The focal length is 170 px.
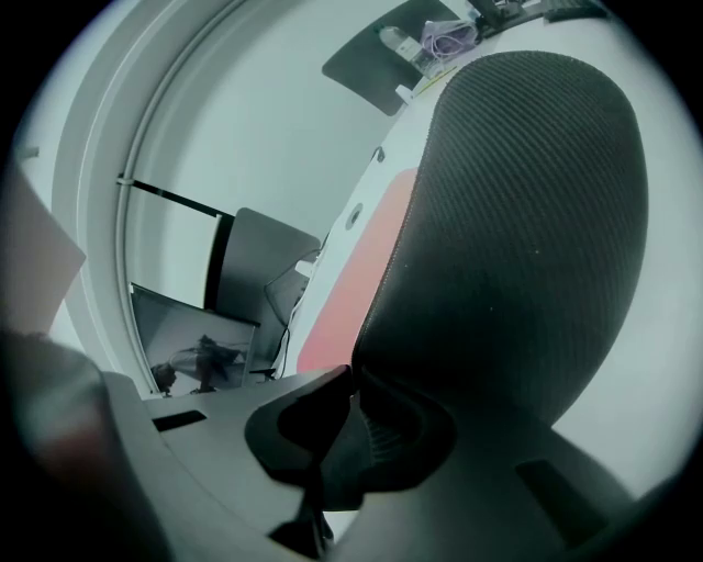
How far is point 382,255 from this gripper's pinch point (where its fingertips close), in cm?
14.3

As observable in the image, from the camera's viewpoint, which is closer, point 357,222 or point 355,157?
point 357,222

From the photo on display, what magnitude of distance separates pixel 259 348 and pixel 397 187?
0.661m

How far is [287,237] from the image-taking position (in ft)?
1.388

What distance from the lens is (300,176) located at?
59.3 centimetres

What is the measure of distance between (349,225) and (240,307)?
0.417 metres

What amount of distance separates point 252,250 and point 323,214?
0.378m

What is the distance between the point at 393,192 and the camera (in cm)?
23.9

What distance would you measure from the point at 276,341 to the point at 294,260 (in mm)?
327

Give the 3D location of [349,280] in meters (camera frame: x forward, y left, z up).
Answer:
(0.269, 0.006, 0.003)

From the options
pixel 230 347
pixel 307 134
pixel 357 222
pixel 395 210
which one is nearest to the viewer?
pixel 395 210

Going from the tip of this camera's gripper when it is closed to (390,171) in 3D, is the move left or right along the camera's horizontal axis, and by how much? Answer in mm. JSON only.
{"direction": "right", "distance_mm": 79}

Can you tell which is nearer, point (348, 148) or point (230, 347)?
point (230, 347)

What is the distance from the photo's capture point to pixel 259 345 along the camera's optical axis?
0.550 meters

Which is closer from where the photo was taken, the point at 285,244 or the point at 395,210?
the point at 395,210

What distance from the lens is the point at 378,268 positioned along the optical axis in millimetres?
208

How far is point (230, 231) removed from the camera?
1.995 feet

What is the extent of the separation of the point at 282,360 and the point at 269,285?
0.855 ft

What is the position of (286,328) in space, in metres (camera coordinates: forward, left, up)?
(0.555, 0.237, -0.164)

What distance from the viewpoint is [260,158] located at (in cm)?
52.0

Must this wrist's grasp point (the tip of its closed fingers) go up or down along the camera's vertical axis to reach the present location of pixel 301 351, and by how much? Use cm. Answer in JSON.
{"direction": "down", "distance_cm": 10.6}

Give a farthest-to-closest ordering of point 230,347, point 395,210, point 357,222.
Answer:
point 230,347 > point 357,222 > point 395,210

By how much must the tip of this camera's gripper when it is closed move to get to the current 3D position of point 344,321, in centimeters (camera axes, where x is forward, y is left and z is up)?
(13.4, 0.6, -0.4)

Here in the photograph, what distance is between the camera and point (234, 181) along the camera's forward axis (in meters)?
0.530

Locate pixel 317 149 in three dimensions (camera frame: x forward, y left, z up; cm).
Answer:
(56.0, 14.2, 53.1)

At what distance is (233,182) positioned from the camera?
0.530 m

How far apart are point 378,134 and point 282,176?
440 millimetres
